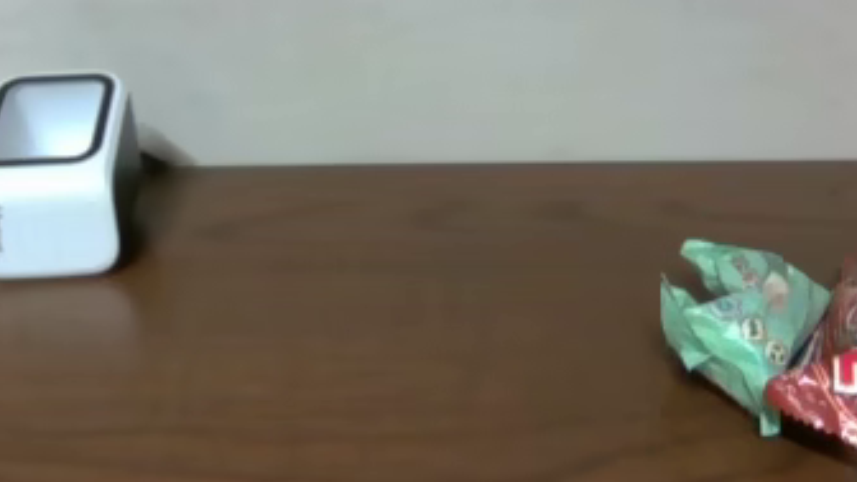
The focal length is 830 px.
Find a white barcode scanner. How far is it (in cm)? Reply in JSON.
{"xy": [44, 192], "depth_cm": 44.8}
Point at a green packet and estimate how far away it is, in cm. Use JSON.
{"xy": [735, 335], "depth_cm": 35.5}
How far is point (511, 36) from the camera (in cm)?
55.9
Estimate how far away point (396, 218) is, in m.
0.541
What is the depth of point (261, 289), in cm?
46.7
